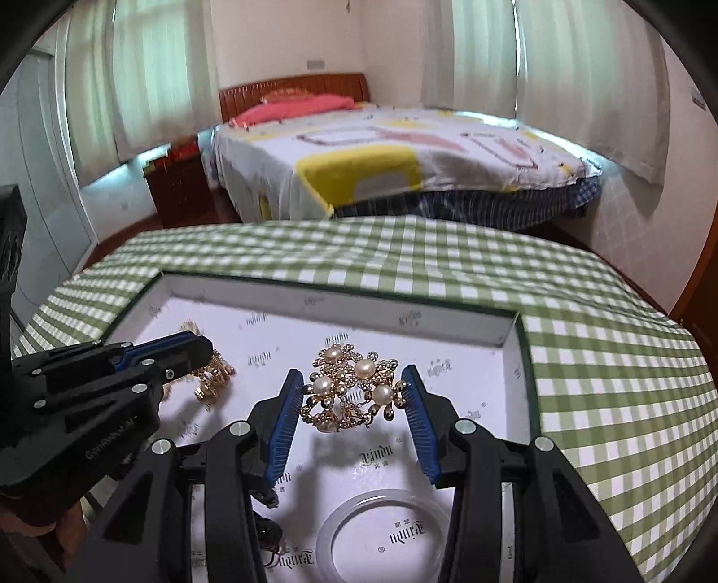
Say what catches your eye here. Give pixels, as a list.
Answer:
- clear bangle (386, 529)

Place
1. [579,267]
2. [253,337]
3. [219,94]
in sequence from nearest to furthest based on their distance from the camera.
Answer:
[253,337] < [579,267] < [219,94]

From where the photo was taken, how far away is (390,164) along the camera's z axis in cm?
40.7

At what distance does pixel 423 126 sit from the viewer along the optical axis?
2.378 feet

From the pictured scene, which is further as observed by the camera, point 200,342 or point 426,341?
point 426,341

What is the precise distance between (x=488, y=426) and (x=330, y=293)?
14.2 cm

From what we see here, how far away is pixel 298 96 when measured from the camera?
157.4 cm

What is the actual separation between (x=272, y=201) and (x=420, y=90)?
1980 millimetres

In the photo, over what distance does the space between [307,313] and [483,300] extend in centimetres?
14.6

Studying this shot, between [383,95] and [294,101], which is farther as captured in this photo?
[383,95]

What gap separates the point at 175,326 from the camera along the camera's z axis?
0.224m

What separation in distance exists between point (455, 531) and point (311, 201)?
1.326 ft

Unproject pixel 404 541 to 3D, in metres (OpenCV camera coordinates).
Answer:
(0.028, 0.119, 0.100)

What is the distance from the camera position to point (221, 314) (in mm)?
231

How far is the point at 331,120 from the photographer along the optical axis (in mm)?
897

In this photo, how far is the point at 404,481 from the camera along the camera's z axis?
0.414ft

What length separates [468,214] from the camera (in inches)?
22.07

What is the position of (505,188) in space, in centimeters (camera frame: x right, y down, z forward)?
(39.2, -30.1, 56.4)
